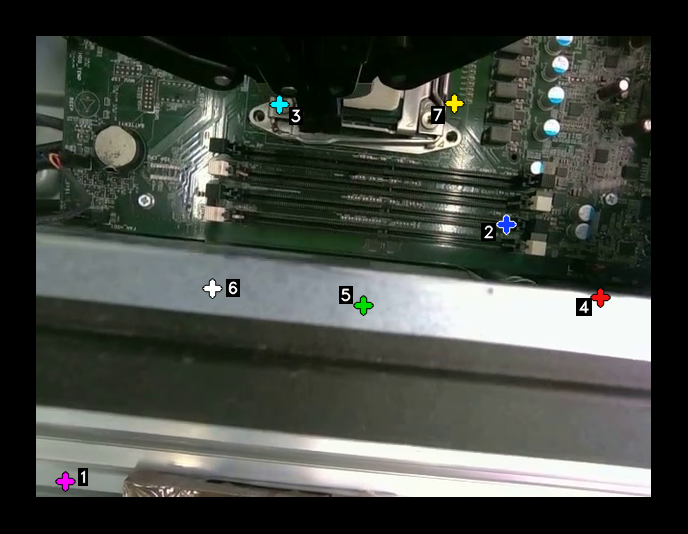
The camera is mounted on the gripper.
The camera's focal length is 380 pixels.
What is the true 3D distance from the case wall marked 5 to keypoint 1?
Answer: approx 28.0 cm
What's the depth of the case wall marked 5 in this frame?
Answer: 4.1 cm from the camera.
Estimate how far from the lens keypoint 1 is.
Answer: It's about 22.5 cm away.
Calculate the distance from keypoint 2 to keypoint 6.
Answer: Straight line: 17.1 cm.
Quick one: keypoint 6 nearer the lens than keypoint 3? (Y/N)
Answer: Y.
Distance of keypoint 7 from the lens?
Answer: 18.3 cm from the camera.
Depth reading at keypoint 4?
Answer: Somewhere near 4.1 cm.
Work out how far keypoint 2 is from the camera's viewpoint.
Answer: Its depth is about 18.4 cm.
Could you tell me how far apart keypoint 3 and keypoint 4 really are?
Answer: ~16.8 cm
